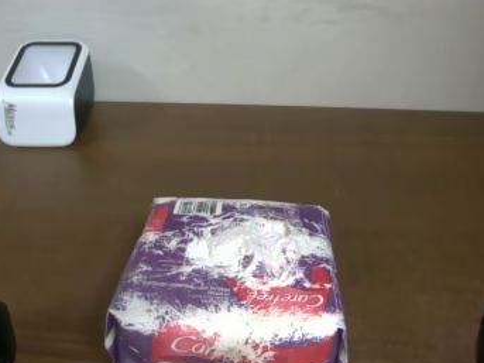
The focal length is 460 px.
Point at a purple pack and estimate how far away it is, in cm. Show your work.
Location: (225, 322)
Edges: (117, 288), (340, 300)
Apparent size = sqrt((340 - 117)^2 + (300 - 288)^2) = 223 px
Real size: about 12.3 cm
Distance from the camera = focal length * real size / apparent size = 460 * 12.3 / 223 = 25.4 cm
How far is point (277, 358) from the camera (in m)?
0.242
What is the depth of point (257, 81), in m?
0.617
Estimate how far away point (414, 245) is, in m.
0.381
